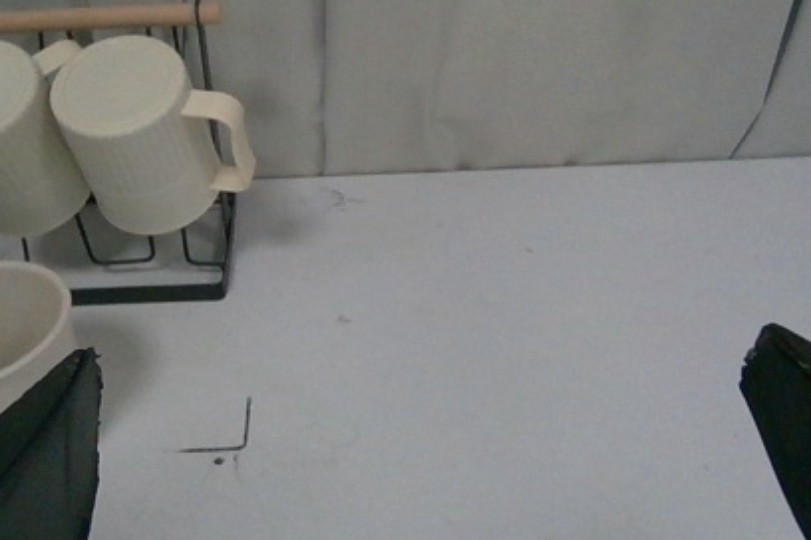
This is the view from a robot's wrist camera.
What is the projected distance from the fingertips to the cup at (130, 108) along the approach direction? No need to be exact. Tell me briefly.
Roughly 306 millimeters ahead of the tips.
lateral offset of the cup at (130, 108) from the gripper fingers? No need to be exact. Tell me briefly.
About 113 millimeters to the left.
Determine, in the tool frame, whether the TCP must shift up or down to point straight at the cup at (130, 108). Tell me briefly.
It's down in the gripper's frame.
